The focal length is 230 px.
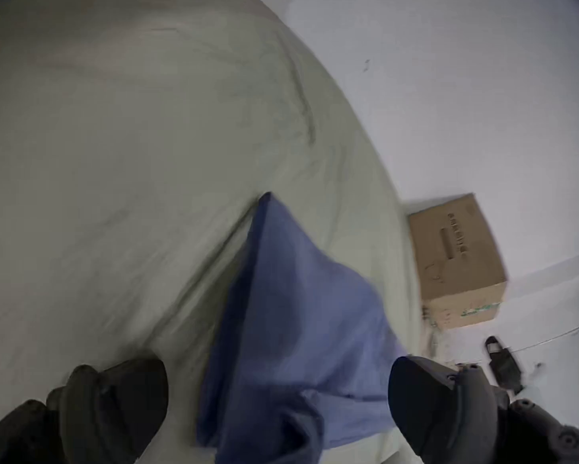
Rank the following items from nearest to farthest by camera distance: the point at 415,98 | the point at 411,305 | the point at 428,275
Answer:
the point at 411,305, the point at 415,98, the point at 428,275

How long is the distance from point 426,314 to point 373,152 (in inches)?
31.90

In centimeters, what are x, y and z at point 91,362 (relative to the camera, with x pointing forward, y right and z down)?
(5.3, -7.5, 4.7)

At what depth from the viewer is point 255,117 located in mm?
208

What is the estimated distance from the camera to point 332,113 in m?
0.51

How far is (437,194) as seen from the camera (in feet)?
3.85

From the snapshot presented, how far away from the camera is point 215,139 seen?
0.500ft

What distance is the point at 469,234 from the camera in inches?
39.29

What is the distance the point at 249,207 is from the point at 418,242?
4.228ft

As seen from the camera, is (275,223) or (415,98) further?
(415,98)

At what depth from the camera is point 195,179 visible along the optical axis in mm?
127

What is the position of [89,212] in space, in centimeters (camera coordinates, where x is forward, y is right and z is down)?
(7.2, -8.5, -1.1)

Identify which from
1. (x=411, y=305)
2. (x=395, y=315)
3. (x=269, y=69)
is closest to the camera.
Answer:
(x=269, y=69)

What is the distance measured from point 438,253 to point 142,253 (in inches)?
51.75

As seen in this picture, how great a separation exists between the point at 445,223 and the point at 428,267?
12.24 inches

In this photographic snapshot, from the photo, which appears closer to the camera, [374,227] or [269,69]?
[269,69]

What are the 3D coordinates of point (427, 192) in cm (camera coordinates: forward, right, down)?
(118.0, 81.3, -25.3)

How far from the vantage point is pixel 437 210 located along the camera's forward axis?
123.0cm

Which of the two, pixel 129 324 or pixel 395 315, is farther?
pixel 395 315

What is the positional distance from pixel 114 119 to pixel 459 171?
143.2cm

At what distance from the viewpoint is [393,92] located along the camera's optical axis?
2.715ft

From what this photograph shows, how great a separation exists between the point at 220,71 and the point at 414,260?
124.5 centimetres

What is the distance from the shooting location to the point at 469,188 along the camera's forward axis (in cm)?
108.1
